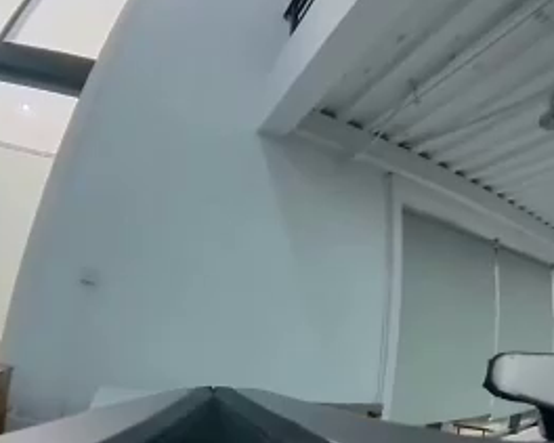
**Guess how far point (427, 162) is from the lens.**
2656 mm.

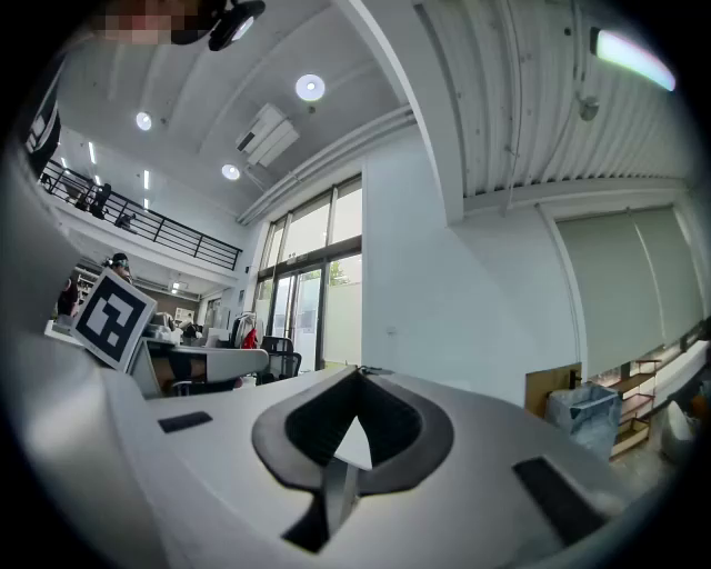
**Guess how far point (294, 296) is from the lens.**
3376 mm.

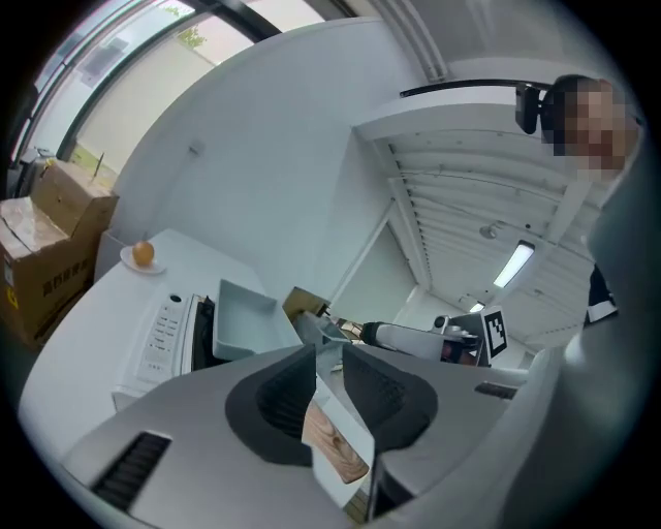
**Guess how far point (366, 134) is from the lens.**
1292 mm.

